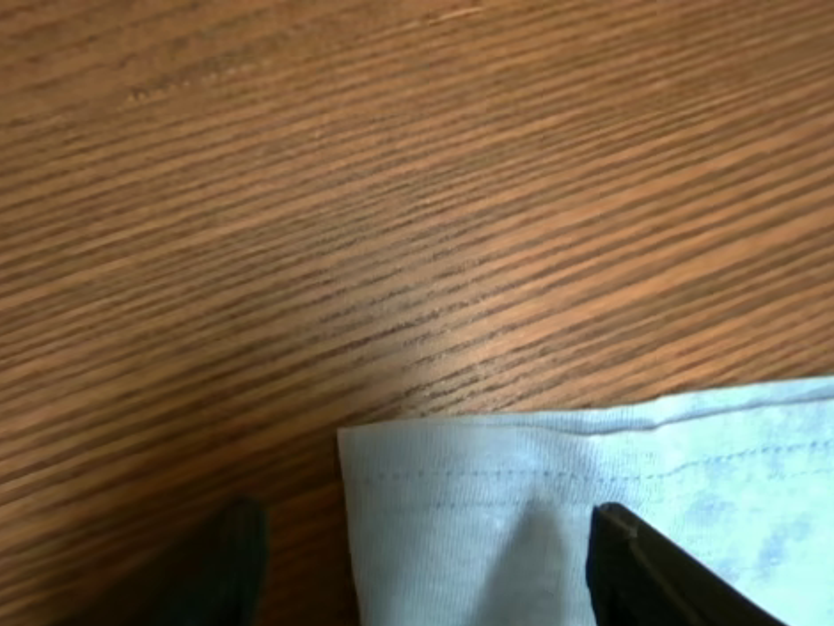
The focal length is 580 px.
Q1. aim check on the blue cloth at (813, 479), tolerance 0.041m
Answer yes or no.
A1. No

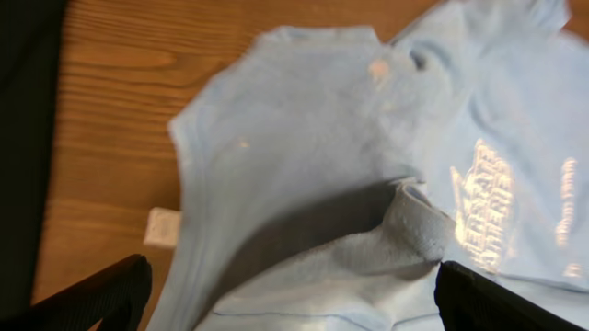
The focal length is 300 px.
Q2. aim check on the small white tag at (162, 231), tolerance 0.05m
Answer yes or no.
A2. No

